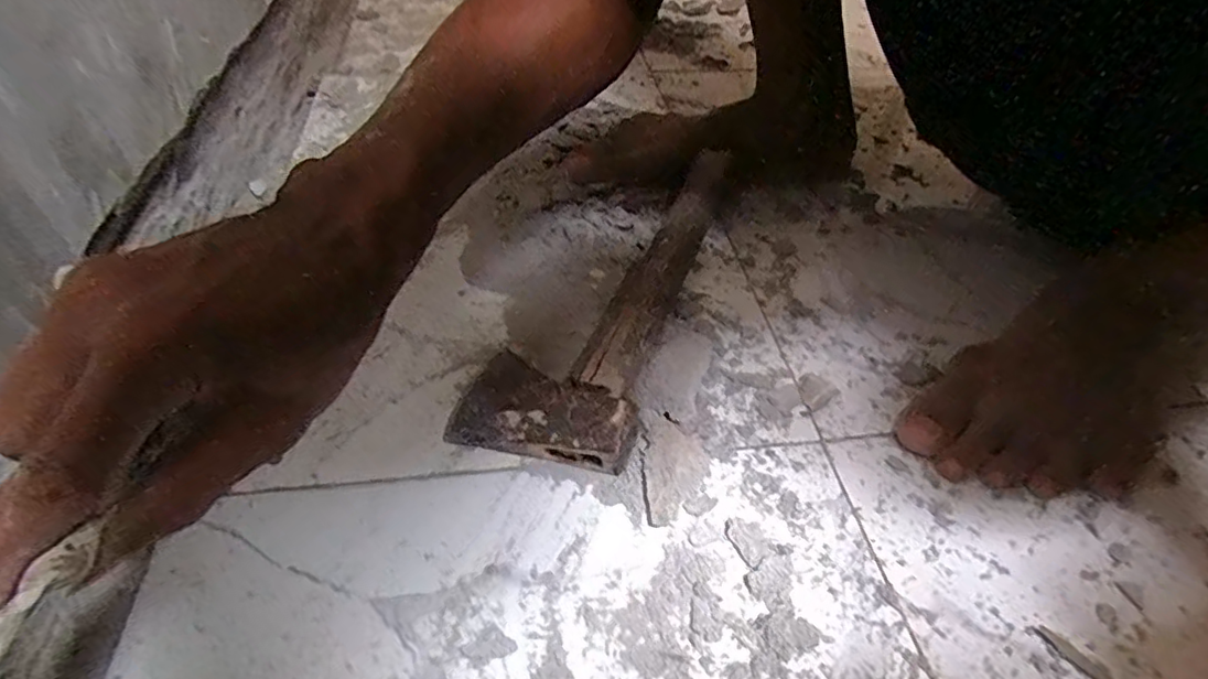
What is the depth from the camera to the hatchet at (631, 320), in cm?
43.4
